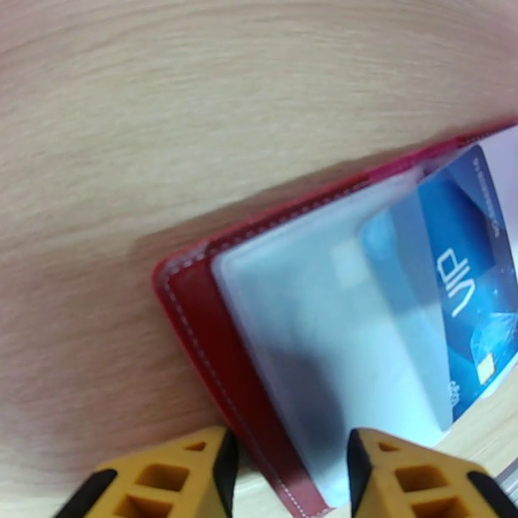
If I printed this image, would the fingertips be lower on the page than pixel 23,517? No.
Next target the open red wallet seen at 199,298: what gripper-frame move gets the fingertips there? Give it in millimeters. Left: 21 millimeters, up: 43 millimeters and forward: 7 millimeters.
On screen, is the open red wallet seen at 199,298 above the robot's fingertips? Yes.
